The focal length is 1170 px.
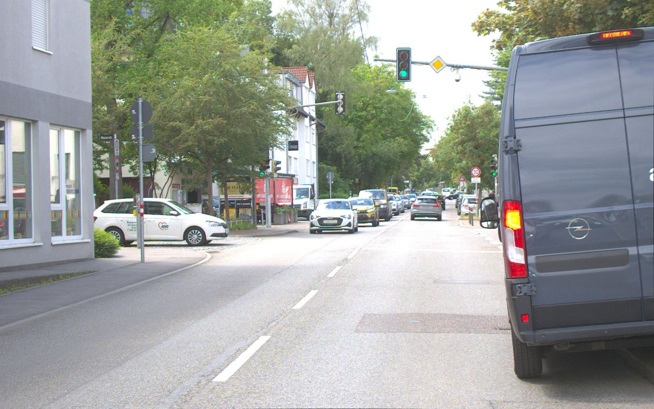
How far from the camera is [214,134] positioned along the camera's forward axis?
4369 cm

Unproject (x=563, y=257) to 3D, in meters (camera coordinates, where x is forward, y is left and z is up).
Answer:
(8.84, -1.81, -0.43)

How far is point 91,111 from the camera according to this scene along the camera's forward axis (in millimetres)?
27479

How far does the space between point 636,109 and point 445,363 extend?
3.27m

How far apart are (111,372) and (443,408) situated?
11.6ft

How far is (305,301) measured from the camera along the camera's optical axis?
17273mm

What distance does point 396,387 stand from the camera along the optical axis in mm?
9537

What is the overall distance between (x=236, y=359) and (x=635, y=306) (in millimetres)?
4050

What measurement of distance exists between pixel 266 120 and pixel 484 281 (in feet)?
76.2

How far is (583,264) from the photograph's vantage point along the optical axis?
8755 millimetres

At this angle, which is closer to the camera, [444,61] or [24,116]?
[24,116]

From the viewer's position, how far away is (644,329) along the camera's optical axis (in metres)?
8.69

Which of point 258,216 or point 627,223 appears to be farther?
point 258,216

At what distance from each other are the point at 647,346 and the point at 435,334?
393cm

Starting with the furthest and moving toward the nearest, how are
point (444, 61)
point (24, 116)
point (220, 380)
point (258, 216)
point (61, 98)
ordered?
point (258, 216) → point (444, 61) → point (61, 98) → point (24, 116) → point (220, 380)

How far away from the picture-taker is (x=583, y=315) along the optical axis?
8.78 m

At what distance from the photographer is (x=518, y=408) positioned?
8708 mm

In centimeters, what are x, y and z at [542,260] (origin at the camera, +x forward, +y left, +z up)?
(882, -164, -45)

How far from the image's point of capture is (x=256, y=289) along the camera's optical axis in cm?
1993

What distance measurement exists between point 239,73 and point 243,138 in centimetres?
267

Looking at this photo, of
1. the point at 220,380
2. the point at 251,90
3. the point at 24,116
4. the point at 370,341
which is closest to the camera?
the point at 220,380

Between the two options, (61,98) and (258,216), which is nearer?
(61,98)

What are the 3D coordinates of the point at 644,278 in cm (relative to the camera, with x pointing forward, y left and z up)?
(870, -238, -58)
